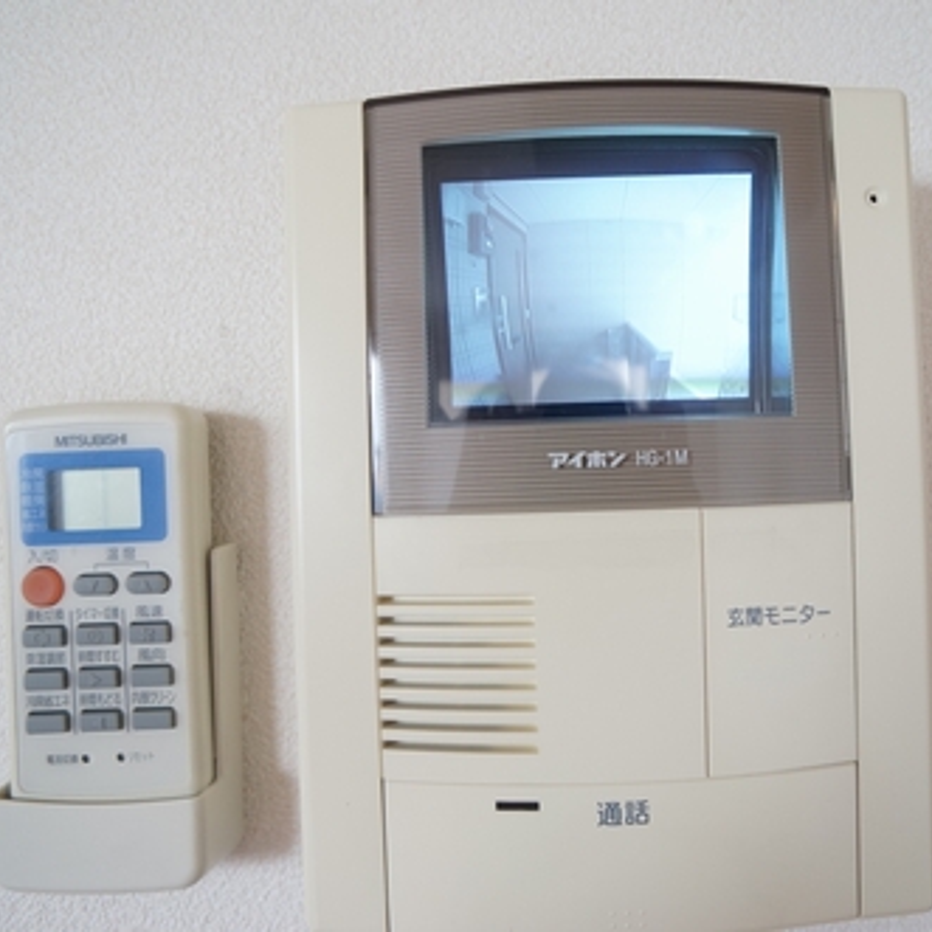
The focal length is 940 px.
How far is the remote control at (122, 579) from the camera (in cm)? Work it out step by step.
Opposite edges: (107, 404), (112, 801)
Physical size across the view ~ 12.0 cm
Size in the image = sqrt((112 - 107)**2 + (801 - 404)**2) = 397 px
Distance = focal length * physical size / size in the image = 940 * 12.0 / 397 = 28.4 cm
